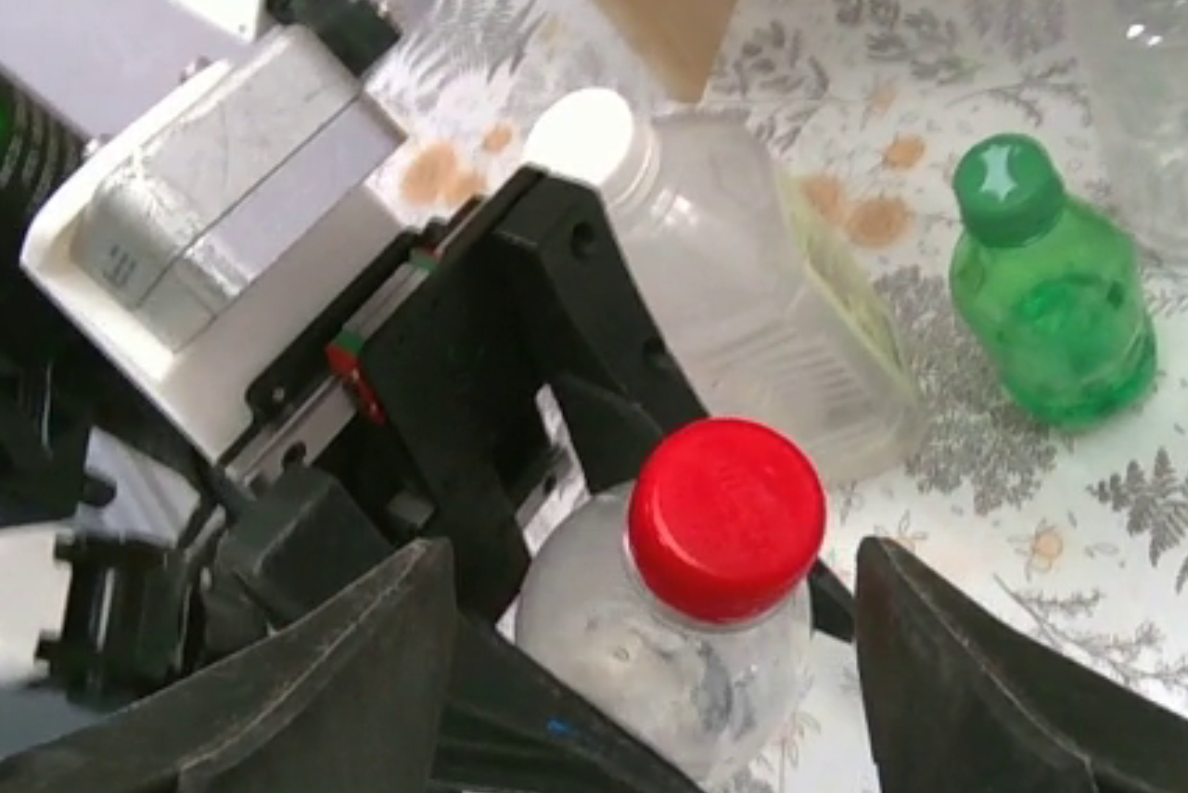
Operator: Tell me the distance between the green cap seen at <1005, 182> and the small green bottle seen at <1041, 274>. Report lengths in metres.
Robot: About 0.040 metres apart.
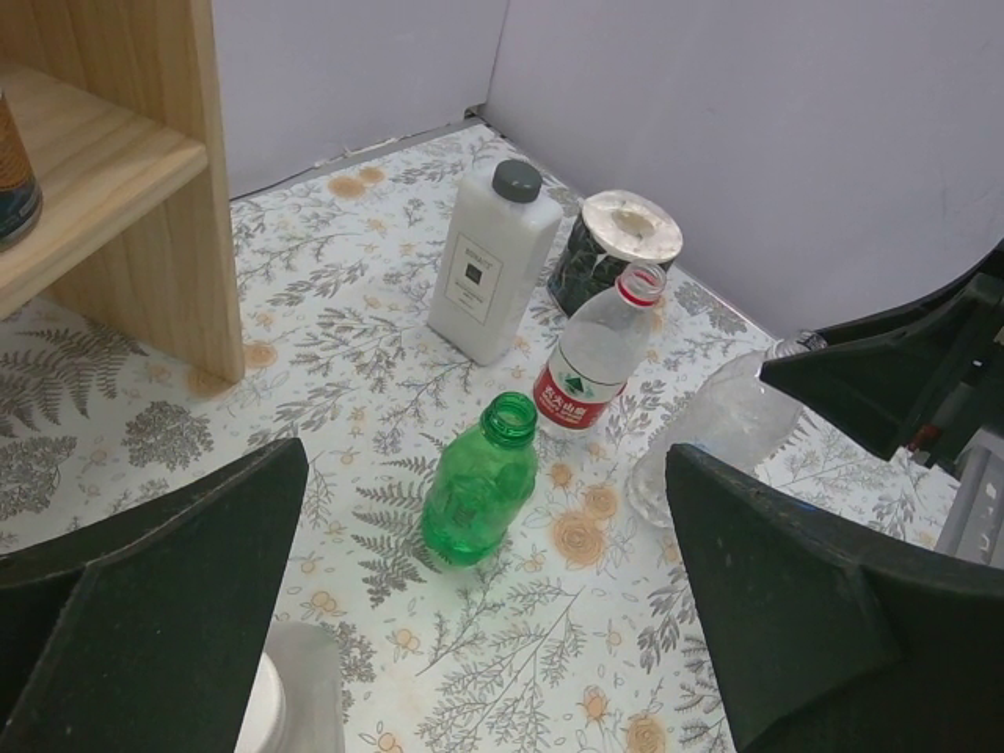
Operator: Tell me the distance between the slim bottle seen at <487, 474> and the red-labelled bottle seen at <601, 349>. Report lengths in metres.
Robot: About 0.148 metres apart.
